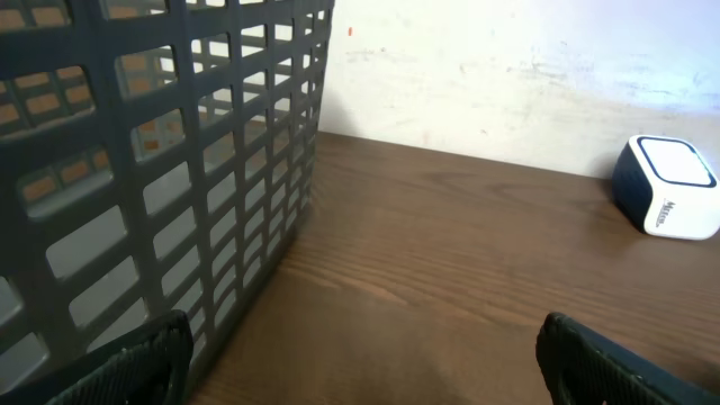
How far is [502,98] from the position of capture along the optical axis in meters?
0.54

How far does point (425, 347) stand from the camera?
0.28m

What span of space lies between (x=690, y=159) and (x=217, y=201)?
1.801 feet

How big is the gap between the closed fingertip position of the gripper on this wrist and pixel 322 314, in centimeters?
21.6

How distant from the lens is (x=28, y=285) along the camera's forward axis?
98mm

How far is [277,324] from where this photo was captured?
28.9 cm

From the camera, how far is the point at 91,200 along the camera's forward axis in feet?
0.36

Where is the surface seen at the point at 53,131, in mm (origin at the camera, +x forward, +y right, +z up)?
(93, -80, 19)

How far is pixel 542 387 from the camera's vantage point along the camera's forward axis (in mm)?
262

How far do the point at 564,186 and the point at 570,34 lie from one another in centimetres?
20.6

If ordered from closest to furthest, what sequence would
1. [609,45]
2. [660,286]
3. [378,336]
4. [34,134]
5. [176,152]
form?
[34,134] < [176,152] < [378,336] < [660,286] < [609,45]

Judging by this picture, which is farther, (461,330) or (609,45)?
(609,45)

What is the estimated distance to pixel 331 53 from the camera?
56.6 cm

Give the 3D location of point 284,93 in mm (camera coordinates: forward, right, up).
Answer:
(227, -49, 68)

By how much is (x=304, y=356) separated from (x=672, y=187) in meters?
0.44

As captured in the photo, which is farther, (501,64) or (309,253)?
(501,64)

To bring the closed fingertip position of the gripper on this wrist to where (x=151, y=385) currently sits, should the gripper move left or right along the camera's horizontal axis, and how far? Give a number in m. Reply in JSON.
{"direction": "left", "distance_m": 0.047}

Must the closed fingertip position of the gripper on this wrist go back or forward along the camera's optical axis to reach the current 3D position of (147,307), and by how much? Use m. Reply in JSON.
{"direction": "forward", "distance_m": 0.054}

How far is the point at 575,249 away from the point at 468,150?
0.24 meters

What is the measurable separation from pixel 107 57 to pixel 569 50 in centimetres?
54.9

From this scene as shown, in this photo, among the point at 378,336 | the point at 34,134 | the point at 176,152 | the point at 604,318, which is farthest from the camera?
the point at 604,318

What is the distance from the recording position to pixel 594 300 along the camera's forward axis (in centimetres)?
33.9

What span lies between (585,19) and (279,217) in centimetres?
47.0

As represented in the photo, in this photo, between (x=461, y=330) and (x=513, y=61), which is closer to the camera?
(x=461, y=330)

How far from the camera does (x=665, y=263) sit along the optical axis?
39.2cm

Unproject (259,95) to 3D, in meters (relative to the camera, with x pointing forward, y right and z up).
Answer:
(0.215, -0.061, 0.064)

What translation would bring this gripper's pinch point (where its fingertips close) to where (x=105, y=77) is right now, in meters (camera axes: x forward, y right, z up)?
(0.008, -0.072, 0.070)
